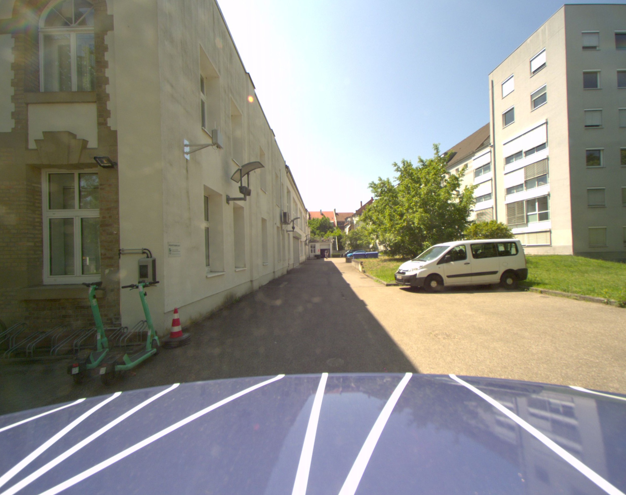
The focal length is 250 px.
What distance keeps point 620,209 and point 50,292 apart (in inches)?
1259

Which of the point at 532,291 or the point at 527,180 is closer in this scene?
the point at 532,291

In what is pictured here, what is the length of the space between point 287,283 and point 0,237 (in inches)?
395

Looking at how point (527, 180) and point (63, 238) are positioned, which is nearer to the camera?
point (63, 238)

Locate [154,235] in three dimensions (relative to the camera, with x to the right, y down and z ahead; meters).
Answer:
(-2.82, -0.21, 4.59)

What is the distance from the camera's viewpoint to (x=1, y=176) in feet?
15.8

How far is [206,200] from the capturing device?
7.29 m

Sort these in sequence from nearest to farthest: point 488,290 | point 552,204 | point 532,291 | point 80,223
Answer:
point 80,223, point 532,291, point 488,290, point 552,204

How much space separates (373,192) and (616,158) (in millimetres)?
18811

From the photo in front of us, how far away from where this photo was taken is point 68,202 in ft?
16.5

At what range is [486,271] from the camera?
880cm

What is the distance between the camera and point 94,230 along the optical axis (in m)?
4.72

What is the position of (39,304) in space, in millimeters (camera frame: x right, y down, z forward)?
(-4859, 1011, 4662)

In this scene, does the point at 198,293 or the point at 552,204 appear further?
the point at 552,204

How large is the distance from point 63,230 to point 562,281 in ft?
54.1

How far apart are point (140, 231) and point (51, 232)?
238 centimetres

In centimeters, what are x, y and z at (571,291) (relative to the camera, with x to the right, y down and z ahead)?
(797, 135, 723)

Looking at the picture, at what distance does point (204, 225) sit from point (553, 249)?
26.4 meters

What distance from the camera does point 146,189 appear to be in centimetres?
460

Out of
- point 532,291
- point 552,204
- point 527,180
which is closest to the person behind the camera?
point 532,291

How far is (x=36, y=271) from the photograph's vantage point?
16.4ft

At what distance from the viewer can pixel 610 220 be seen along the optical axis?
1811 cm

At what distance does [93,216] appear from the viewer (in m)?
4.75
